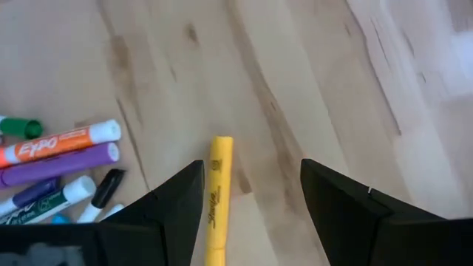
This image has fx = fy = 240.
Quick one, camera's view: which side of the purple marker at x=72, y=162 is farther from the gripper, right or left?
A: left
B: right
A

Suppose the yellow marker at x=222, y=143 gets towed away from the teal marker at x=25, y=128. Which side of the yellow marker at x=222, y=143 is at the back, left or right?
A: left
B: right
A

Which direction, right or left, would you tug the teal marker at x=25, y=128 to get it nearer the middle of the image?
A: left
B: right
B

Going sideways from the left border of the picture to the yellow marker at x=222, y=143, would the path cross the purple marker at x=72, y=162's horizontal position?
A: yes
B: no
A

